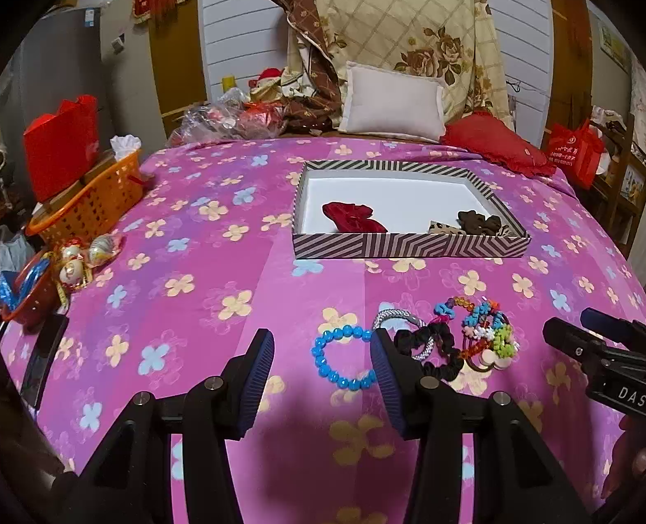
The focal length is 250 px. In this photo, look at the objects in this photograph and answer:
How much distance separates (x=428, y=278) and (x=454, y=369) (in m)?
0.117

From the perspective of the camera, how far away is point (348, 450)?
0.146 meters

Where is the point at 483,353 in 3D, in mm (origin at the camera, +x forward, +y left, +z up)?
(188, -148, -83)

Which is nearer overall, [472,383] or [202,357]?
[472,383]

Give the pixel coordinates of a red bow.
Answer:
(352, 216)

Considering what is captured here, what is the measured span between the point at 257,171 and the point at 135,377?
0.456 meters

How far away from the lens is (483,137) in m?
0.626

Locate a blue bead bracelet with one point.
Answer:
(323, 343)

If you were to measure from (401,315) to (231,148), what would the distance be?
0.689 m

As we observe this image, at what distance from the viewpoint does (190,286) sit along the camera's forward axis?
272 millimetres

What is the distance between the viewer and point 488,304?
0.211 meters

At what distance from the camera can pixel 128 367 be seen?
0.617ft

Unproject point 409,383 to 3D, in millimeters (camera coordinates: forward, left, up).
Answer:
(76, -30, -42)

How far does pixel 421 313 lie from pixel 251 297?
176 mm

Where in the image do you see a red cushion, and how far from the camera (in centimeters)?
[495,146], 59.4 centimeters

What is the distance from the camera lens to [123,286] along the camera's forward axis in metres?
0.274

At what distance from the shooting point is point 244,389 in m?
0.075

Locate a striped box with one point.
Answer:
(405, 244)

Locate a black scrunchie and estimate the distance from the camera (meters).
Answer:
(442, 341), 0.194 meters

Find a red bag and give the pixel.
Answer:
(573, 150)

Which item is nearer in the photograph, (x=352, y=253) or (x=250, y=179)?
(x=352, y=253)

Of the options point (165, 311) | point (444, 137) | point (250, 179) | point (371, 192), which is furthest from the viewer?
point (444, 137)

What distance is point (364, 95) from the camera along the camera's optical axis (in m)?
0.817
